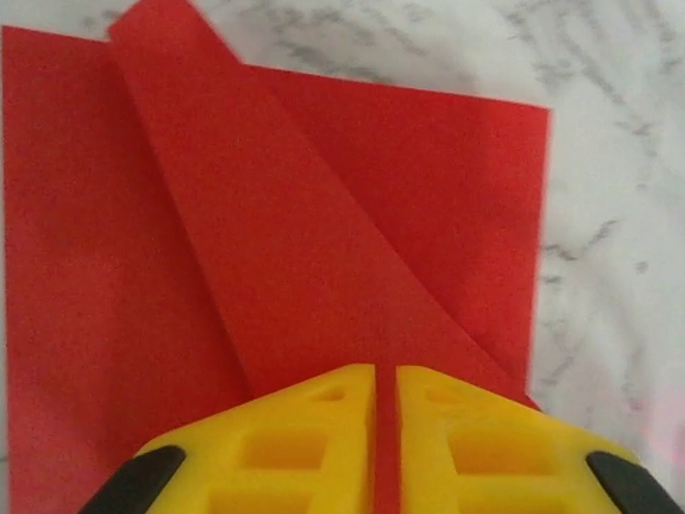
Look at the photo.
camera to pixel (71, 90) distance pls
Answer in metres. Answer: About 0.068 m.
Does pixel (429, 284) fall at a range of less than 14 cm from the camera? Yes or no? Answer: Yes.
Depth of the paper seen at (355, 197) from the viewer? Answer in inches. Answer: About 3.6 in.
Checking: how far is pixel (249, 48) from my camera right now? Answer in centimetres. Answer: About 7.9 cm.
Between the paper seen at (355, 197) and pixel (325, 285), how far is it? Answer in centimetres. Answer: About 1.5 cm.
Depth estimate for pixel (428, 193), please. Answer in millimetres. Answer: About 98 mm.
